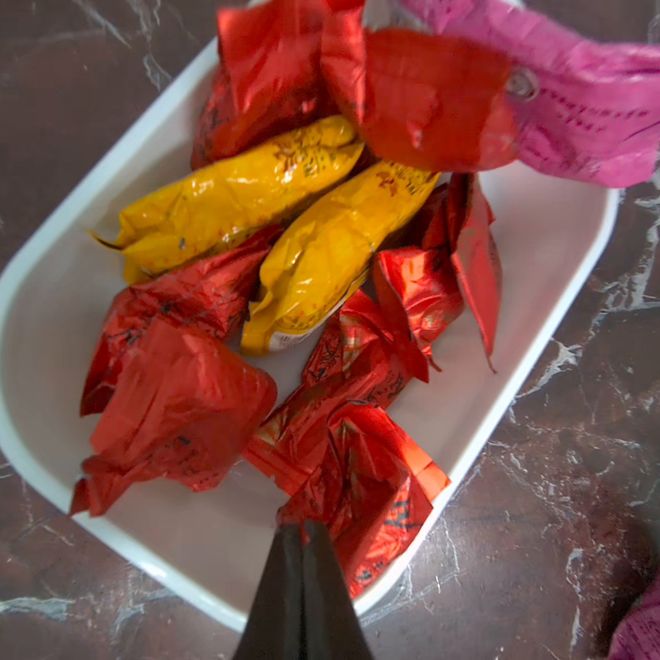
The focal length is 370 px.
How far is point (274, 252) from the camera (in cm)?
12.6
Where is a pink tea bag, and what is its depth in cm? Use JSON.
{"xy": [599, 99], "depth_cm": 12.1}
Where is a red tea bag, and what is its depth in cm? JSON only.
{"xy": [192, 402], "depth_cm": 10.8}
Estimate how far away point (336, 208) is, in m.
0.13
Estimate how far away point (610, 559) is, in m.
0.24
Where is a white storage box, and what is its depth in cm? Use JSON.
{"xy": [196, 539], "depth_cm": 13.7}
